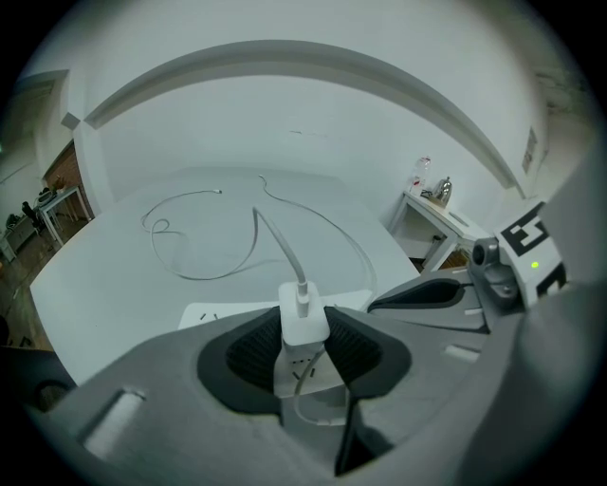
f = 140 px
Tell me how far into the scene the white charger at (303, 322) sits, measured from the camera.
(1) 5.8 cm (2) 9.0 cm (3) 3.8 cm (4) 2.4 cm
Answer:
(2) 9.0 cm
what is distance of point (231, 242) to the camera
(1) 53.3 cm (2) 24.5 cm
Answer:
(2) 24.5 cm
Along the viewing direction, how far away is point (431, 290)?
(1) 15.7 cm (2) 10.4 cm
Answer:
(2) 10.4 cm
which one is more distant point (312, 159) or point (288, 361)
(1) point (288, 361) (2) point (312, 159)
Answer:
(2) point (312, 159)
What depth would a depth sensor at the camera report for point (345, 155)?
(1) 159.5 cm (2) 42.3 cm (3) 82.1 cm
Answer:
(3) 82.1 cm
